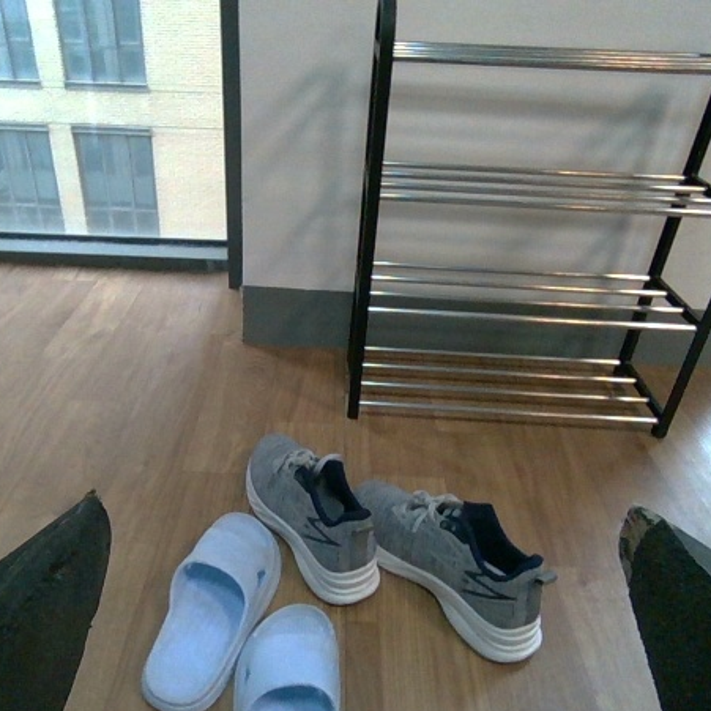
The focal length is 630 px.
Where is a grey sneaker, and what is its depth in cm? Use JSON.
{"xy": [301, 497], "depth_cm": 73.3}
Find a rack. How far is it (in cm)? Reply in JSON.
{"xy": [393, 379], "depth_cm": 111.3}
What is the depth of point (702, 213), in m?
0.845
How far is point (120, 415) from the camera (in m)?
1.009
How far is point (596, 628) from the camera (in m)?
0.688
